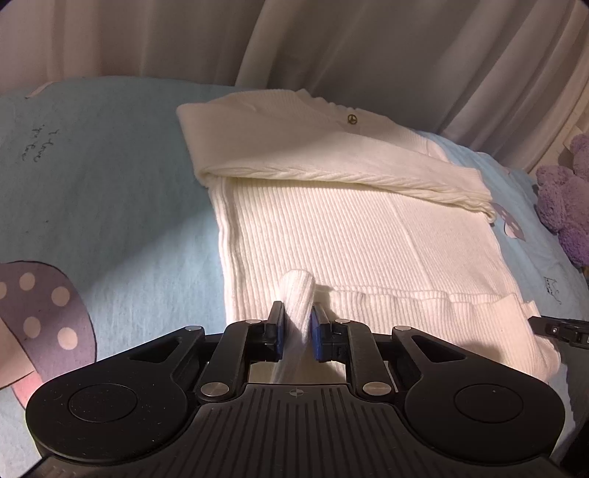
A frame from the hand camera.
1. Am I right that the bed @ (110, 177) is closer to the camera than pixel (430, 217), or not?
yes
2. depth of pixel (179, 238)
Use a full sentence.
Seen from the camera, pixel (179, 238) lies at a depth of 18.3 centimetres.
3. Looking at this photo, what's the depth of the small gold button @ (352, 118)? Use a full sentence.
From the lens, the small gold button @ (352, 118) is about 38.8 centimetres away.
